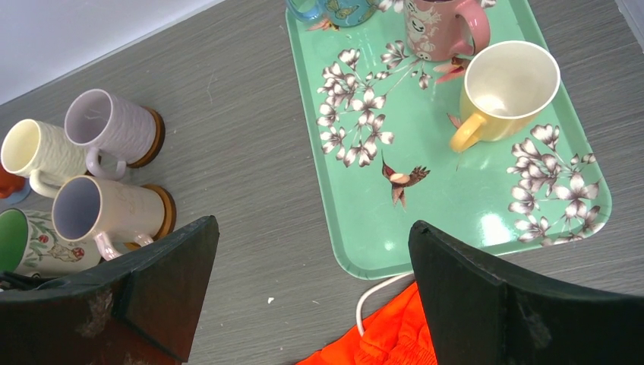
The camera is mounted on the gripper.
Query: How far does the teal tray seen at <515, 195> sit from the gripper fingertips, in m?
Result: around 0.327 meters
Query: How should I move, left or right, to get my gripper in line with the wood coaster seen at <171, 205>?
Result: left
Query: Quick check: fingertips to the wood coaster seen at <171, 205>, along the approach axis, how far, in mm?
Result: around 226 millimeters
